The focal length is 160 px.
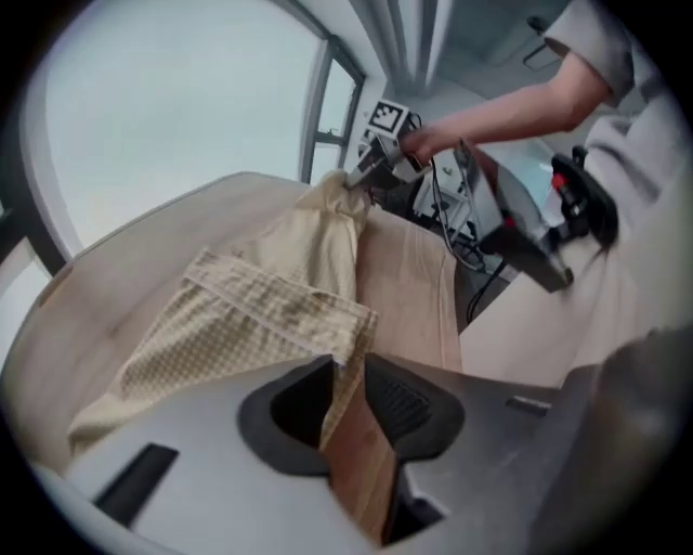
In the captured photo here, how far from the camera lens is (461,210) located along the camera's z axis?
235.2cm

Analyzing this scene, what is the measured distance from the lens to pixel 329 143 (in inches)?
57.51

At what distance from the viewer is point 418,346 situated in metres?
0.185

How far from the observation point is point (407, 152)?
0.810 feet

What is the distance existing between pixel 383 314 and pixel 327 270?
10.1 cm

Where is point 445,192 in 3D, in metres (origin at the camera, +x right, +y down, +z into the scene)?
(1.614, -1.377, 2.273)

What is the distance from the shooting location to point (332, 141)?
58.74 inches

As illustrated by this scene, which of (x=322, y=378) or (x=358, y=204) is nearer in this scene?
(x=322, y=378)

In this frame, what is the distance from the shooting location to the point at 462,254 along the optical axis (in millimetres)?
2234

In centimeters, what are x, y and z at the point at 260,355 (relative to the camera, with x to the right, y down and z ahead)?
(-6.9, 6.3, 11.4)

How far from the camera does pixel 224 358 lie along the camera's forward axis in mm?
108

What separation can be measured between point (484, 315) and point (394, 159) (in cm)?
30.2

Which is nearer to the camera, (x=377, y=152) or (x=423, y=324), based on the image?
(x=423, y=324)

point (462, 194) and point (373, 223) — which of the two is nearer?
point (373, 223)

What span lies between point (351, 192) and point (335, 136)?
70.46 inches

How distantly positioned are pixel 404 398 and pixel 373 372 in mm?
29

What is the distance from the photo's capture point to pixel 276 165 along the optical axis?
102.7cm

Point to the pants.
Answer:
(260, 313)
